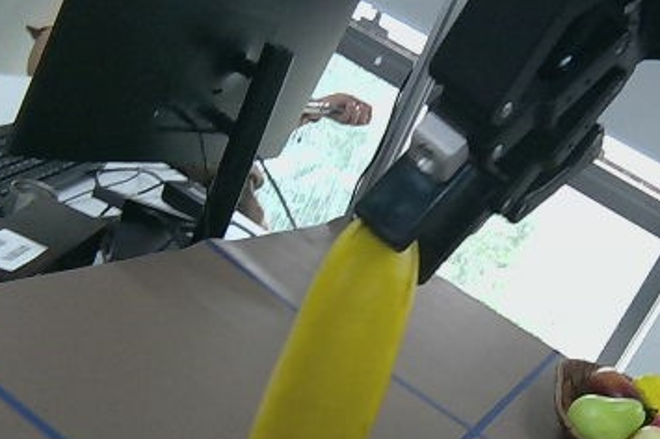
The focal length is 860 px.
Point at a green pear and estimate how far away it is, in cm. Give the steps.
Pixel: (605, 421)
Opposite edges: (583, 395), (627, 435)
Size in the image = sqrt((627 - 583)**2 + (435 - 395)**2) = 59 px
Actual size ~ 6.6 cm
Depth = focal length * actual size / size in the image = 860 * 6.6 / 59 = 96.2 cm
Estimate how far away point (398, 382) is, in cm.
88.3
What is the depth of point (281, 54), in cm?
108.4
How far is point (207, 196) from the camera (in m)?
1.054
